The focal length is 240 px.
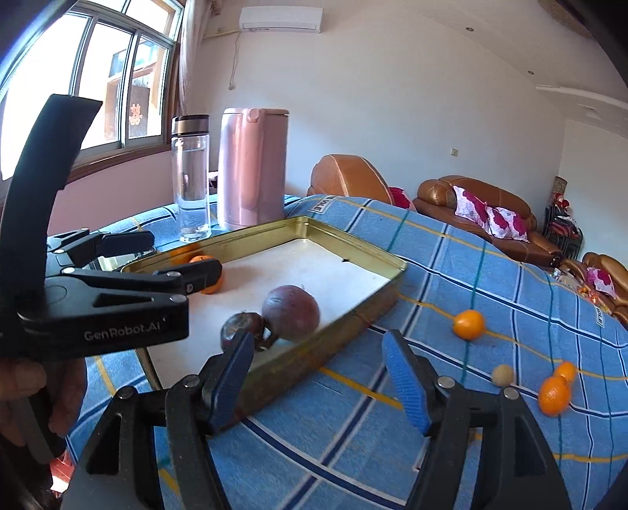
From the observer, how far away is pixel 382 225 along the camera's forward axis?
0.405 metres

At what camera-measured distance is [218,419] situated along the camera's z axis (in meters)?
0.064

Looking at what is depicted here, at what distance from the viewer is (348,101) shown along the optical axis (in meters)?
1.971

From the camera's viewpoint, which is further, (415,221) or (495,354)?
(415,221)

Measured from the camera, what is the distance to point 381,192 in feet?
4.034

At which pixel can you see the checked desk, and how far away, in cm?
(431,251), 36.2 cm

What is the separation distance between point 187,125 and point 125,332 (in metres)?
0.341

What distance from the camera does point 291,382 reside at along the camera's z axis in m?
0.174

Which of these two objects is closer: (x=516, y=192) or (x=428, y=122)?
(x=428, y=122)

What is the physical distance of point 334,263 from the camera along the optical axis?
0.339 m

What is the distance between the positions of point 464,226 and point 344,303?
204.1 centimetres

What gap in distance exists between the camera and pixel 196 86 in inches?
66.48

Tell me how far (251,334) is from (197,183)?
32.6 centimetres

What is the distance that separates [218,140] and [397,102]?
190.3cm

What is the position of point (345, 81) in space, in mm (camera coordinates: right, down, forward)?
(282, -1880, 1851)

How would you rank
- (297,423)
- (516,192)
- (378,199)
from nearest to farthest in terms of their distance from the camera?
(297,423) < (378,199) < (516,192)

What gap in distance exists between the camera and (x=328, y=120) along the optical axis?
2.074 m

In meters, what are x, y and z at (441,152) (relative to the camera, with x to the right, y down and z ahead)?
(1.432, -1.353, 2.258)
